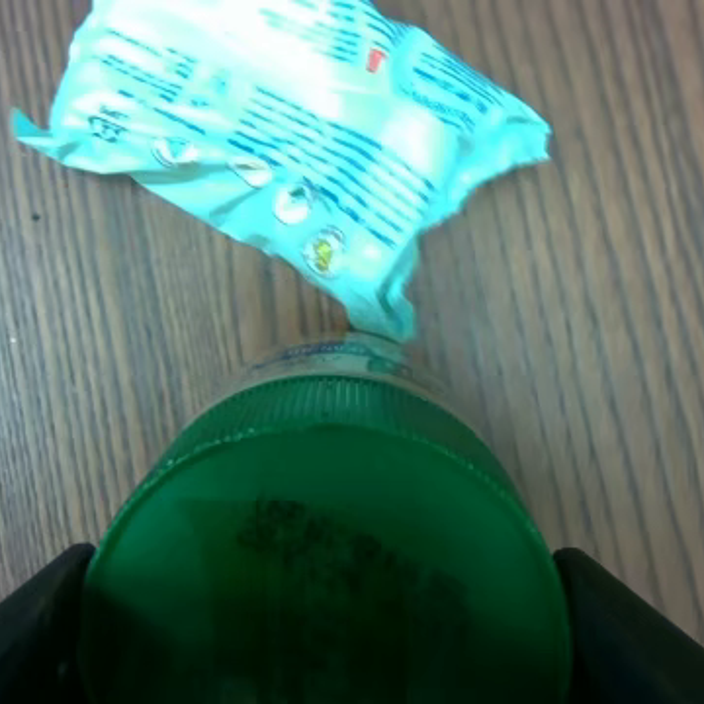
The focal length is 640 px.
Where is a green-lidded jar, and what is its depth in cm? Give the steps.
Position in the image: (321, 570)
Endpoints: (114, 520), (530, 520)
Size in the image = 530 - 114 = 416 px
Physical size ~ 4.9 cm
Depth = focal length * physical size / size in the image = 640 * 4.9 / 416 = 7.5 cm
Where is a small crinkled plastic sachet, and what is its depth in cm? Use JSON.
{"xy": [286, 110], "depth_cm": 15.6}
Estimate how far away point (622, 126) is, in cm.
18.4
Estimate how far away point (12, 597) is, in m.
0.073
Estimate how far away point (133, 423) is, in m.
0.188
